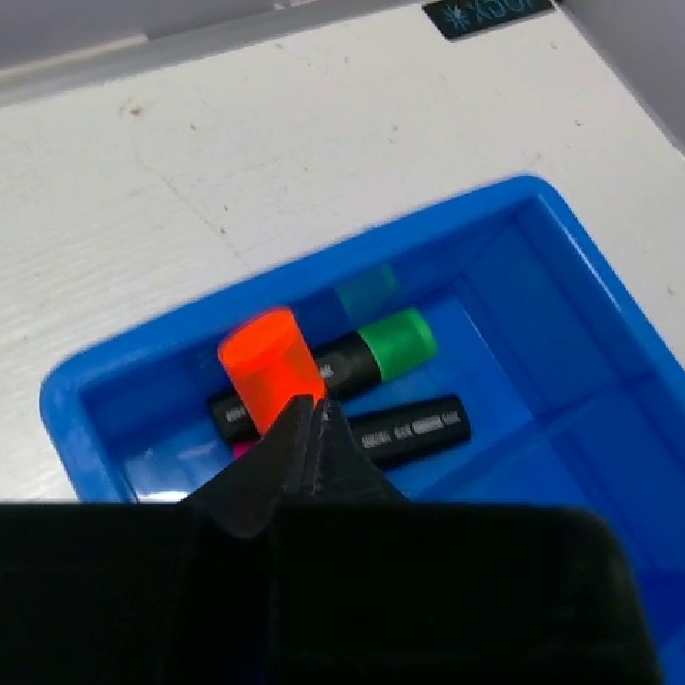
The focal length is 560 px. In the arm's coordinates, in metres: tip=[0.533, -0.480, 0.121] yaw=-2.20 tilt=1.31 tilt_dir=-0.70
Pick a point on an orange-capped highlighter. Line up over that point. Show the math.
Orange-capped highlighter: at (269, 364)
Spot straight below the gripper: (258, 478)
Error right in the image ≈ -0.013 m
Error up in the image ≈ 0.016 m
Image right, in the arm's axes = (cos(yaw), sin(yaw)) = (cos(-2.20), sin(-2.20)) = (-0.589, -0.808)
Image up, in the arm's axes = (-sin(yaw), cos(yaw)) = (0.808, -0.589)
Move = error right × image right + error up × image up = -0.013 × (-0.589, -0.808) + 0.016 × (0.808, -0.589) = (0.021, 0.001) m
New position = tip + move = (0.533, -0.480) + (0.021, 0.001) = (0.554, -0.479) m
Distance to move = √(0.021² + 0.001²) = 0.021 m
Lined up before moving (within 0.02 m)? 0.021 ≥ 0.02, so no
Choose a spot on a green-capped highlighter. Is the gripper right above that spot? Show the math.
Green-capped highlighter: at (393, 343)
Spot straight below the gripper: (258, 478)
Error right in the image ≈ 0.053 m
Error up in the image ≈ 0.060 m
Image right, in the arm's axes = (cos(yaw), sin(yaw)) = (cos(-2.20), sin(-2.20)) = (-0.589, -0.808)
Image up, in the arm's axes = (-sin(yaw), cos(yaw)) = (0.808, -0.589)
Move = error right × image right + error up × image up = 0.053 × (-0.589, -0.808) + 0.060 × (0.808, -0.589) = (0.017, -0.078) m
New position = tip + move = (0.533, -0.480) + (0.017, -0.078) = (0.550, -0.558) m
Distance to move = √(0.017² + (-0.078)²) = 0.080 m
Lined up (within 0.02 m)? 0.080 ≥ 0.02, so no
